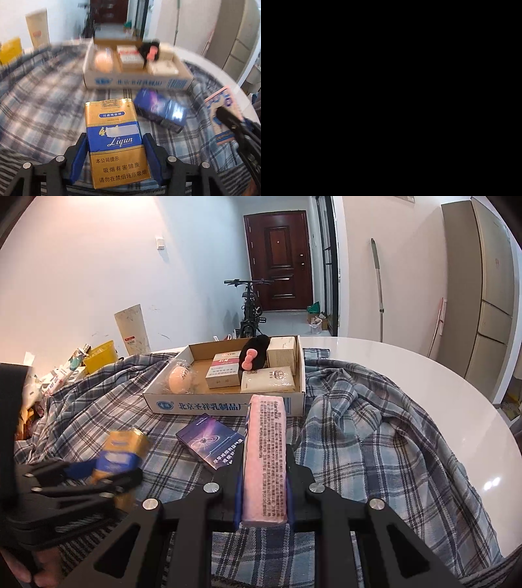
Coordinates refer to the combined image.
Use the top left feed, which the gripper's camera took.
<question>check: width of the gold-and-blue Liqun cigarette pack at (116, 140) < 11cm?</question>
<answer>yes</answer>
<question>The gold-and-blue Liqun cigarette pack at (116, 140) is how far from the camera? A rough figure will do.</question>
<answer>10cm</answer>
